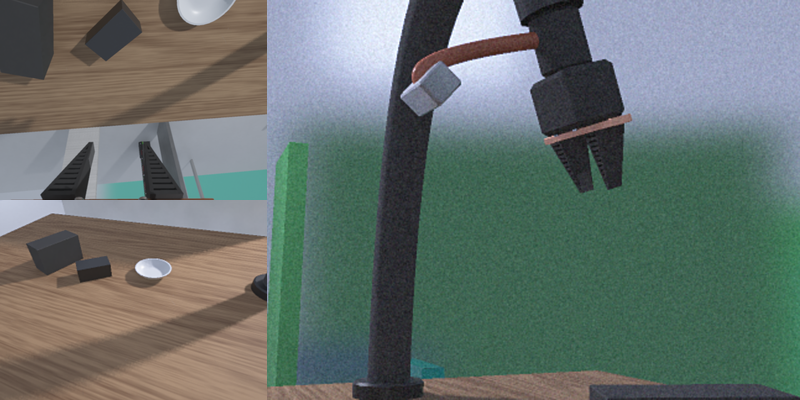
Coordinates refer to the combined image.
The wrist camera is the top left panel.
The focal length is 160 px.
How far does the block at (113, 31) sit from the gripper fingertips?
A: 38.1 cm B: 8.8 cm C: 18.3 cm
C
